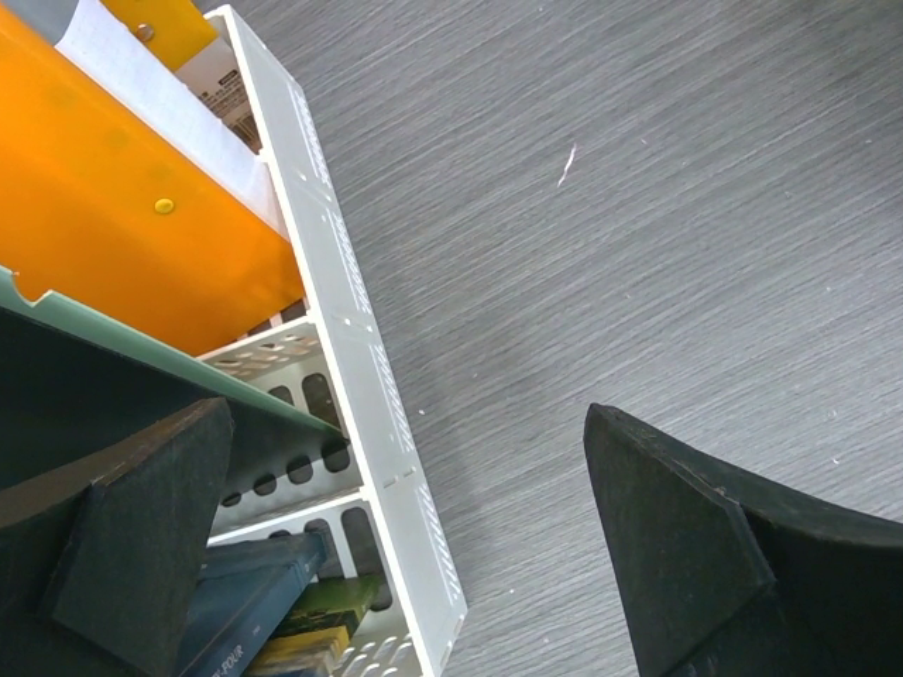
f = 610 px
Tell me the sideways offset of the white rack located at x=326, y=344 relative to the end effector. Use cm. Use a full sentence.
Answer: The lateral move that lines the hand up with the white rack is 3.6 centimetres left.
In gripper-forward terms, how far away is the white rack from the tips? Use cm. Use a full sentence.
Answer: The gripper's remaining advance to be level with the white rack is 8.9 centimetres.
